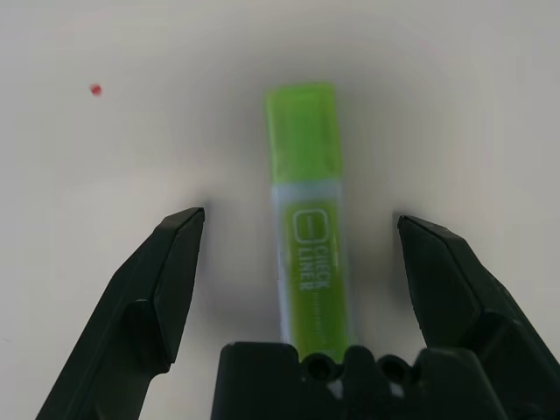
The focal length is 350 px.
What depth does the camera see the spot at [115, 209] at (mm)? -> 133 millimetres.
What is the depth value of the spot at [549, 332] (mm)? -> 119 millimetres.
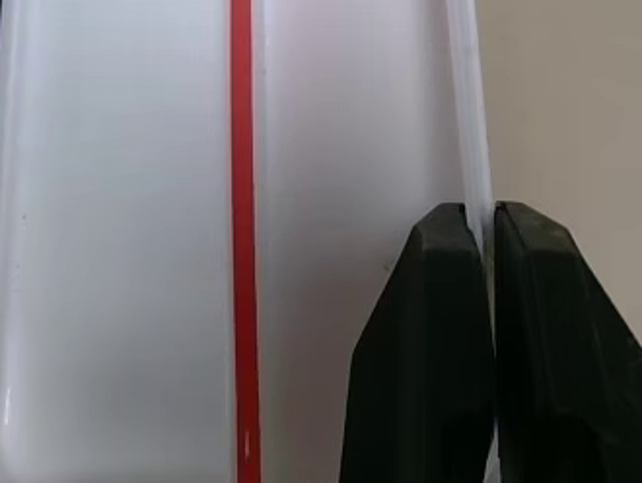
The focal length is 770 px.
What depth does the camera see the spot at [541, 61] at (mm)? -> 139 millimetres.
What is the depth value of the spot at [69, 145] (mm)? -> 142 millimetres.
